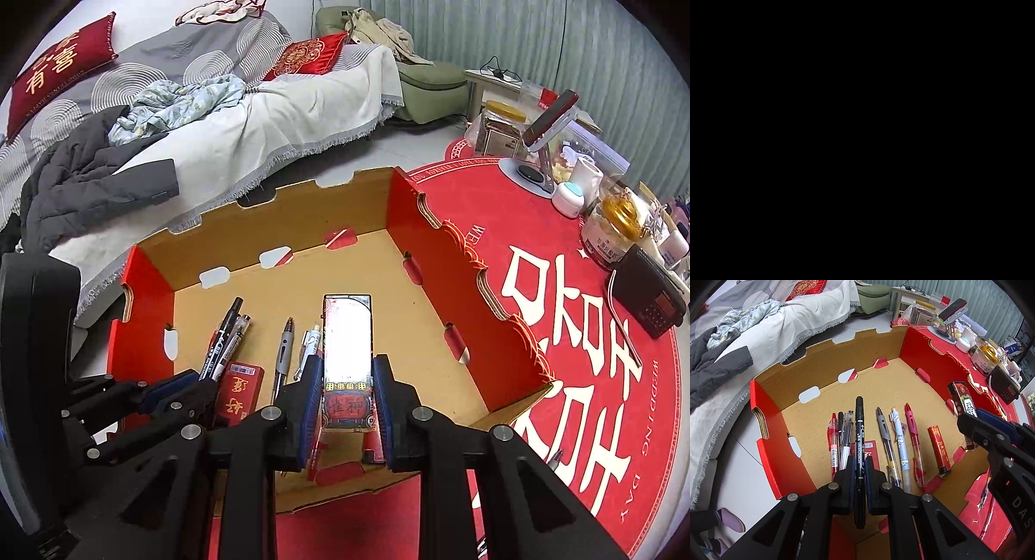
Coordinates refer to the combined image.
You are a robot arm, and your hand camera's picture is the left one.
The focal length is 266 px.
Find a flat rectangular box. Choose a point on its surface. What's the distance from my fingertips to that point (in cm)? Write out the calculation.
Where the fingertips would meet: pixel (349, 368), depth ≈ 12.9 cm
Flat rectangular box: pixel (347, 340), depth ≈ 12.2 cm
Ahead = object depth − fingertip depth = 12.2 − 12.9 = -0.7 cm
Right of the fingertips ≈ -0.1 cm
Down from the fingertips ≈ -1.5 cm
Straight-line distance = √(ahead² + right² + down²) = √((-0.7)² + (-0.1)² + (-1.5)²) = 1.7 cm
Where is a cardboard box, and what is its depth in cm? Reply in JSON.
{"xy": [434, 241], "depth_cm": 21.9}
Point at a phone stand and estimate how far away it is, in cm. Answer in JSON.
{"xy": [543, 147], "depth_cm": 33.7}
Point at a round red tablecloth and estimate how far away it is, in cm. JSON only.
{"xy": [538, 310], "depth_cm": 24.8}
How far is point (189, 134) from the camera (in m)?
0.603
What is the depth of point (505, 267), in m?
0.284
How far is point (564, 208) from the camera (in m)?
0.341
